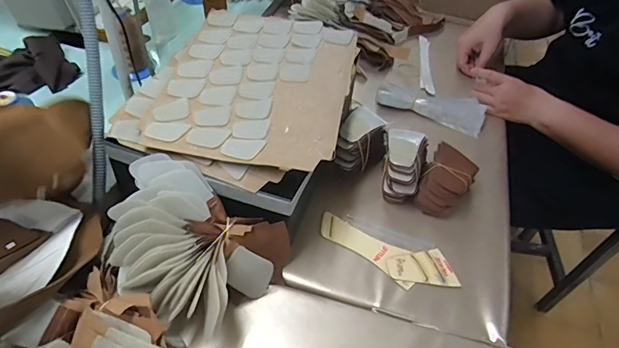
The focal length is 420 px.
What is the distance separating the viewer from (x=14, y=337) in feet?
1.271

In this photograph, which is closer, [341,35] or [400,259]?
[400,259]

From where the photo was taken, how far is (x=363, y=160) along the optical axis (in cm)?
62.0

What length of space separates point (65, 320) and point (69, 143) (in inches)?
7.00

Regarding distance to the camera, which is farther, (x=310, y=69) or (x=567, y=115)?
(x=567, y=115)

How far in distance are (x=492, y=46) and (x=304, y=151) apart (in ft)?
1.741

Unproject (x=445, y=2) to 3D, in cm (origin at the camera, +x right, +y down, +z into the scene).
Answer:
(32.8, -41.4, 100.9)

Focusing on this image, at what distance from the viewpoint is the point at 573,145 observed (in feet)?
2.392

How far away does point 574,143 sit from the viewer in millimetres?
725

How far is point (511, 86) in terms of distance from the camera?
0.742 m

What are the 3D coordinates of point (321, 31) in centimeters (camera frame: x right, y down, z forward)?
(1.9, -22.4, 65.9)

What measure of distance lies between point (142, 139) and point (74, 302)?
187 mm

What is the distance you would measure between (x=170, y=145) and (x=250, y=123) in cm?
9.9

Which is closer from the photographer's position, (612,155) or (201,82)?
(201,82)

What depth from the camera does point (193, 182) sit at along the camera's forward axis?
1.552ft

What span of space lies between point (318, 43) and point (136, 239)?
38.8 cm

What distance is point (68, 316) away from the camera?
40.0cm

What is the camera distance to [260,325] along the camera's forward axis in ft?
1.585

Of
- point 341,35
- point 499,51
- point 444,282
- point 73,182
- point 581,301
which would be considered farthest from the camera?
point 581,301

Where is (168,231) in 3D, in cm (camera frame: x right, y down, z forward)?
(-14.8, 6.0, 43.9)

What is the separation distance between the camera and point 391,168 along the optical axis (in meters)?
0.580

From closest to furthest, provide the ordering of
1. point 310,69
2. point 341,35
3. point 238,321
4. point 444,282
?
point 238,321
point 444,282
point 310,69
point 341,35

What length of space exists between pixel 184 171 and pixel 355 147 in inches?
9.77
